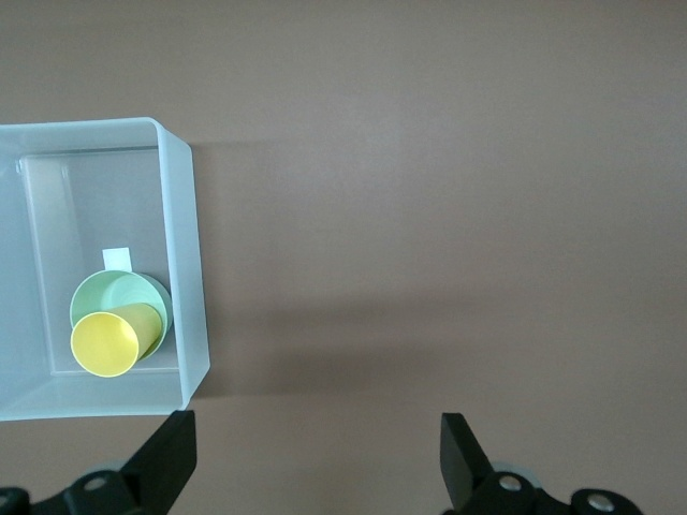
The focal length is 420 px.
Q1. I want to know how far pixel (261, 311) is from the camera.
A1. 21.7 in.

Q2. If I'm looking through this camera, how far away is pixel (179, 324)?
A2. 17.9 in.

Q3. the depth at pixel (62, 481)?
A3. 23.0 in.

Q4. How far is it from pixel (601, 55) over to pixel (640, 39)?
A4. 1.9 in.

